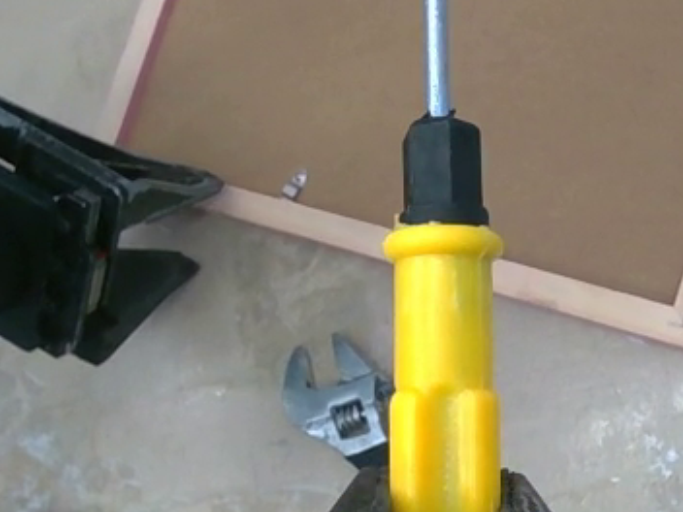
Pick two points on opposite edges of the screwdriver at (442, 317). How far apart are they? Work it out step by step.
Real size ≈ 1.5 cm
Endpoints: (394, 317), (489, 317)
Size in pixels = 489 - 394 = 95 px
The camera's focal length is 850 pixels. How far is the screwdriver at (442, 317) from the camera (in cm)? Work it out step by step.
Distance = focal length * real size / size in pixels = 850 * 1.5 / 95 = 13.4 cm
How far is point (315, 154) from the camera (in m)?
0.421
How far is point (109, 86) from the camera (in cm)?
47.9
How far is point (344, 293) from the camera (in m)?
0.416
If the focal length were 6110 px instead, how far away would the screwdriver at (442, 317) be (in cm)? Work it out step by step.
Distance = focal length * real size / size in pixels = 6110 * 1.5 / 95 = 96.5 cm
